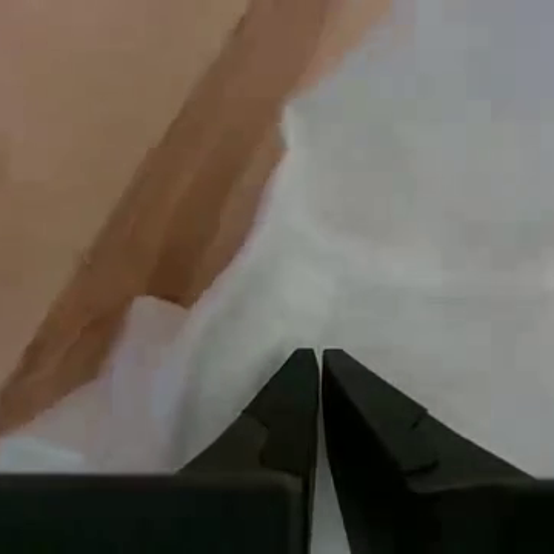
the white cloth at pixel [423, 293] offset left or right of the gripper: 3.2 cm right.
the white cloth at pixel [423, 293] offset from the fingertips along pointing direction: 3.5 cm.
